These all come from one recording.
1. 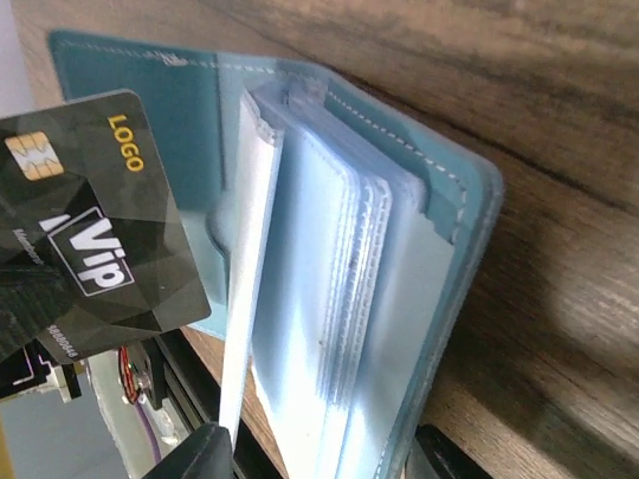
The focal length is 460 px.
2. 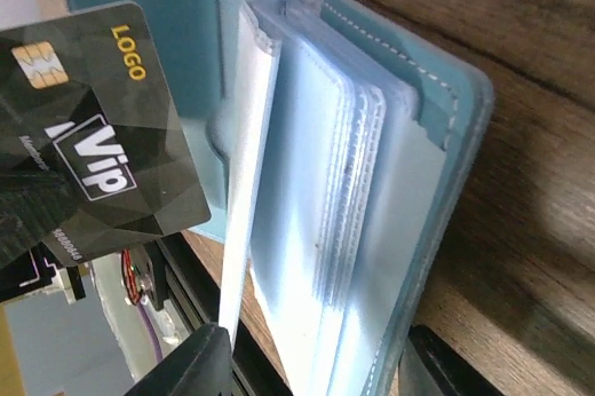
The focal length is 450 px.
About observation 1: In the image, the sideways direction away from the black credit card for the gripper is right.
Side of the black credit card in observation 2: left.
